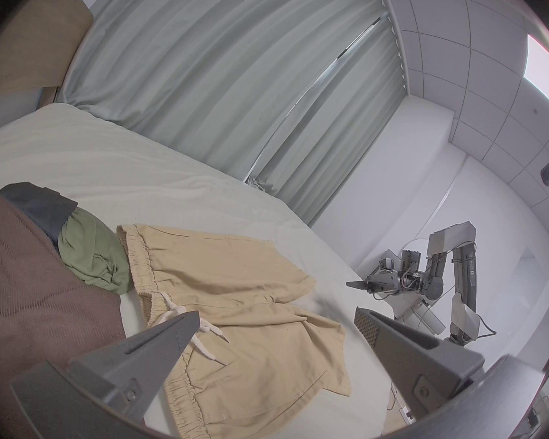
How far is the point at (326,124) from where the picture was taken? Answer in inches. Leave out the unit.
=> 57.2
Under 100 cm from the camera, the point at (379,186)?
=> no
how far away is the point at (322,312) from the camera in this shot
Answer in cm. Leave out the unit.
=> 42.9
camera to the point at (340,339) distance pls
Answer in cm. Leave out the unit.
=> 35.8
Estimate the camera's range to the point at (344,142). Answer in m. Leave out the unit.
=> 1.735
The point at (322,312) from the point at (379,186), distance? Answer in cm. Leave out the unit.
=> 222.3
